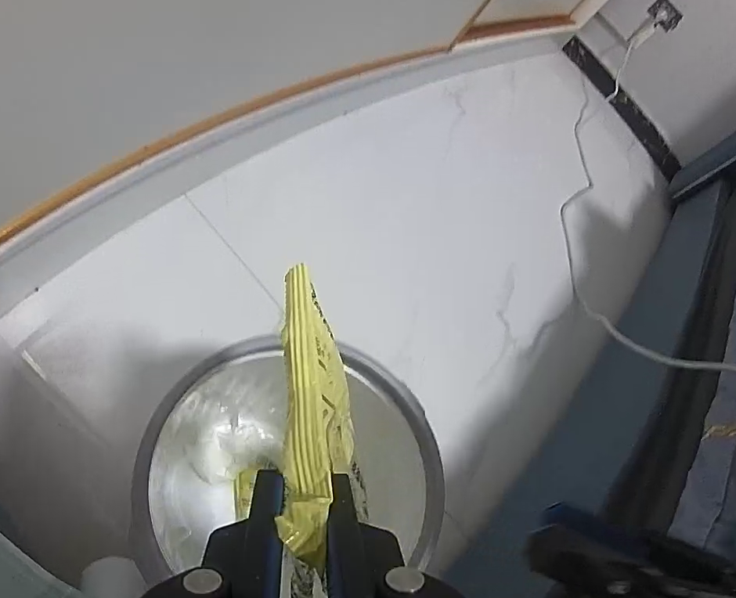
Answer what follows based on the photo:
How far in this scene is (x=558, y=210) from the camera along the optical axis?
0.889 m

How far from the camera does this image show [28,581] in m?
0.187

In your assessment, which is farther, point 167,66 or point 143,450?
point 167,66

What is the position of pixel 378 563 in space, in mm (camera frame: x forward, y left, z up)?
(80, -3, -48)

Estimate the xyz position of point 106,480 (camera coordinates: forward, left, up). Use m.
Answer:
(0.413, 0.264, -0.180)

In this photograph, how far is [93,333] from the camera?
0.461 m

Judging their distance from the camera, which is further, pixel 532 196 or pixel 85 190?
pixel 532 196

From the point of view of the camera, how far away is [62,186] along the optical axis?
36.4cm

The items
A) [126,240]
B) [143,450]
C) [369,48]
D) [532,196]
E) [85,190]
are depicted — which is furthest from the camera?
[532,196]

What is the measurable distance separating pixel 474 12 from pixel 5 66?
682 mm

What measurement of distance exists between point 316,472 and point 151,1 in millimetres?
328

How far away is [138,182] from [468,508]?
55.2 centimetres

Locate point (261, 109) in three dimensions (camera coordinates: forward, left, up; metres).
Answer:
(0.521, 0.115, 0.223)

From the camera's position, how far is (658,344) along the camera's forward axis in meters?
0.608

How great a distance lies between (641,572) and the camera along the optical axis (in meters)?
0.129

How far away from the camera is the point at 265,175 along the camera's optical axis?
626 millimetres

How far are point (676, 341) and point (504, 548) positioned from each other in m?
0.367

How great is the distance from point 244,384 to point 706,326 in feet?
1.901

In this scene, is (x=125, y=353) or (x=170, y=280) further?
(x=170, y=280)

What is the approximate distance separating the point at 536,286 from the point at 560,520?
0.617 meters

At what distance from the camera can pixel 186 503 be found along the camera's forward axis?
1.329ft

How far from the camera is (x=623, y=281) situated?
912mm

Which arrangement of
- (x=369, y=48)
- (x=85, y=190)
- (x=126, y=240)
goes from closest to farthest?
(x=85, y=190), (x=126, y=240), (x=369, y=48)
